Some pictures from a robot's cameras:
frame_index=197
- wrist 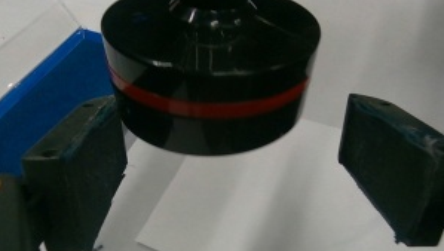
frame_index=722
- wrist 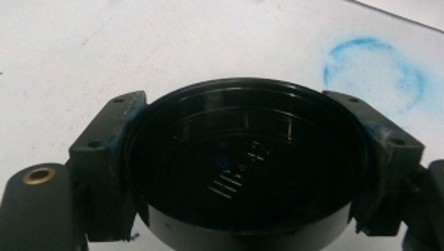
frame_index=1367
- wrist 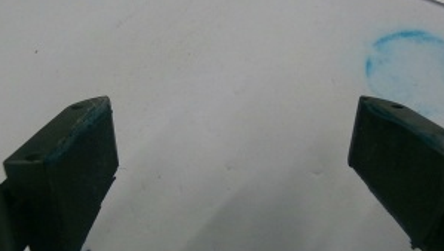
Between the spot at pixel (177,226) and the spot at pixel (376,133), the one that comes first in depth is the spot at pixel (376,133).
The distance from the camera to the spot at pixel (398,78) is 14.7 cm.
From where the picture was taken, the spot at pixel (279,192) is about 12.9 cm away.
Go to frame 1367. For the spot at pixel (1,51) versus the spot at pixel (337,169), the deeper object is the spot at pixel (1,51).
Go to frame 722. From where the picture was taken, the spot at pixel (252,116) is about 10.5 cm away.
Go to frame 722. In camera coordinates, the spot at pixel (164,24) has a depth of 20.0 cm.
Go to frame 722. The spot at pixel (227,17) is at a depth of 19.5 cm.
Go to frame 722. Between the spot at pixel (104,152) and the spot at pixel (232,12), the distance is 14.7 cm.
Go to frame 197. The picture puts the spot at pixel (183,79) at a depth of 6.4 cm.
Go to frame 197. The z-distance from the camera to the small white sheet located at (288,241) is 15.1 cm.
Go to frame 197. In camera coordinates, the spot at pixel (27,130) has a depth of 18.7 cm.
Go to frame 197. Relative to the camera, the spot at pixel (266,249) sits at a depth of 14.9 cm.
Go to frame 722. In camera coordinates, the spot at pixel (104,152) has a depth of 7.4 cm.
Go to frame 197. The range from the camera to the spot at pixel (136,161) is 18.5 cm.
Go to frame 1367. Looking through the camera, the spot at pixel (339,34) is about 16.7 cm away.
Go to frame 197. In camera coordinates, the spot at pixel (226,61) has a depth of 6.6 cm.
